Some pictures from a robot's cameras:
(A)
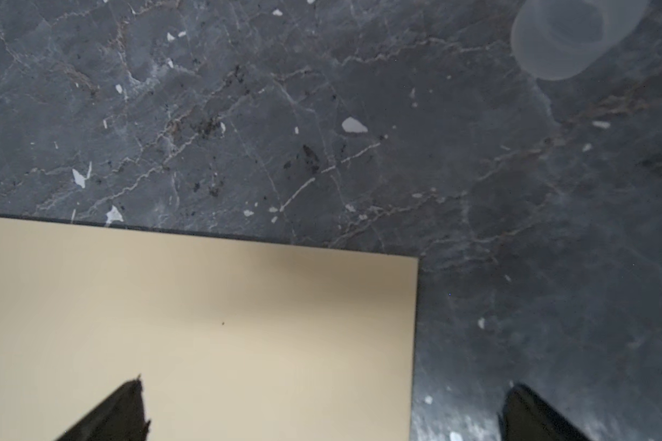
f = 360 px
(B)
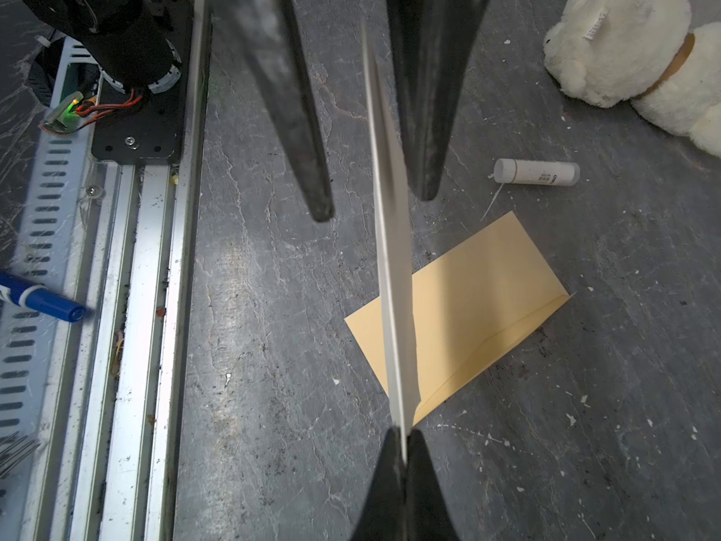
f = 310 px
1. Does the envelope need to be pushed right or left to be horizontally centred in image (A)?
Right
